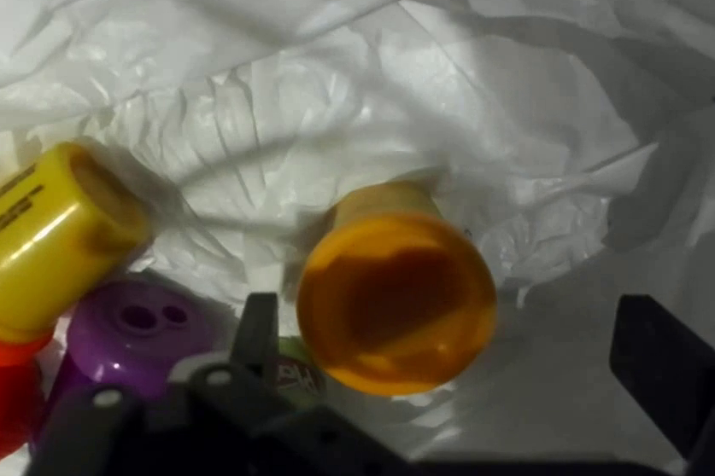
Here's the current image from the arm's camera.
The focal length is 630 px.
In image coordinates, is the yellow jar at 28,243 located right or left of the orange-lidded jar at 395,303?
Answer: left
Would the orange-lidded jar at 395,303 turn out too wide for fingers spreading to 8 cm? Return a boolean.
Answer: false
